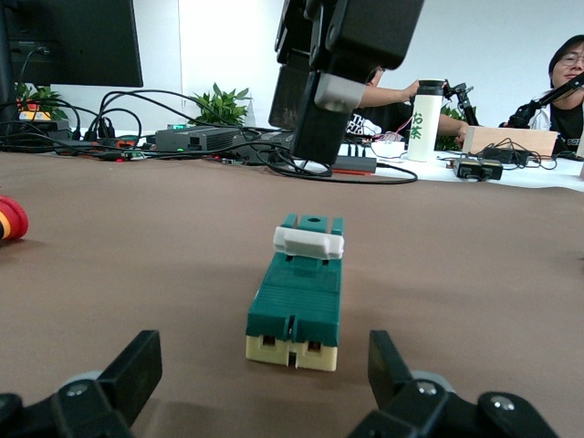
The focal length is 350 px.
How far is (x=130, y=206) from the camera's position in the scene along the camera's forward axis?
41.4 cm

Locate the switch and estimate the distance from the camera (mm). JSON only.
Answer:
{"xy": [297, 297], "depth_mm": 179}

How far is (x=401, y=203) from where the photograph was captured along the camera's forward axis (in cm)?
49.6

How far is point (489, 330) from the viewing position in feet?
0.689

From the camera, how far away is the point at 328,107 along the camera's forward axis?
200mm

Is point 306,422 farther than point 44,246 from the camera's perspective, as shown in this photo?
No

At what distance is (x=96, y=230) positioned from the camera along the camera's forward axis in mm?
337

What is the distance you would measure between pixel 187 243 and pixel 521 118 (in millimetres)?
1562

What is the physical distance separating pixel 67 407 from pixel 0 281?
7.62 inches

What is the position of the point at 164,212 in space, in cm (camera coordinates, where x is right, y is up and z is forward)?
(-14.7, 1.3, 40.1)

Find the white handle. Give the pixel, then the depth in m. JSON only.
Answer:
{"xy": [309, 242], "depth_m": 0.190}

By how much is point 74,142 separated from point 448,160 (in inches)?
36.86

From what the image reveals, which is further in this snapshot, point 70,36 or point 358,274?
point 70,36

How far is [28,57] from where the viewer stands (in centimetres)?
80.9

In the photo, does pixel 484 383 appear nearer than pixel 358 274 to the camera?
Yes

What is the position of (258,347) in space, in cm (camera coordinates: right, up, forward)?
(-1.7, -6.0, 17.1)

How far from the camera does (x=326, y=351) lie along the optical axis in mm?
165

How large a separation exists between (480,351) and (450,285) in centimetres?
7.9

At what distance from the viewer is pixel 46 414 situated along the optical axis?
3.93 inches
